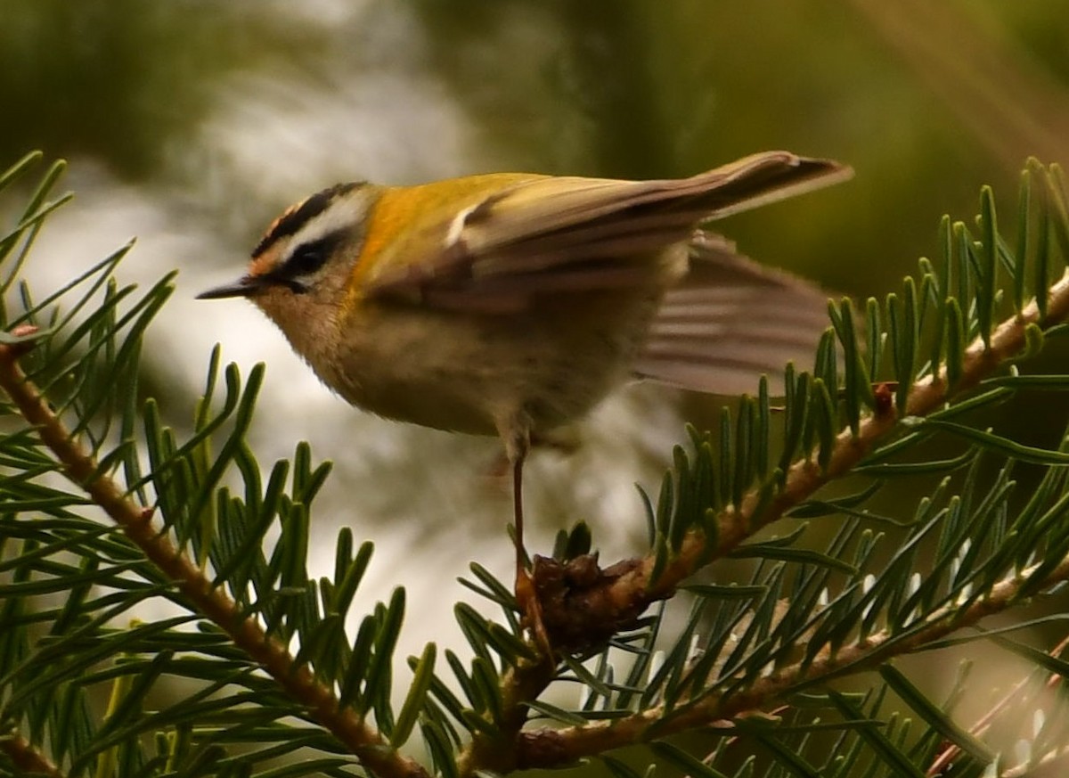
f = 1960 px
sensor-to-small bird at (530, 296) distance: 262 mm.
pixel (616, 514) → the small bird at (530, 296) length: 53 mm.
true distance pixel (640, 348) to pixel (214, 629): 96 mm.
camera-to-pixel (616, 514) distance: 303 mm.
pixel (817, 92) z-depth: 288 mm.
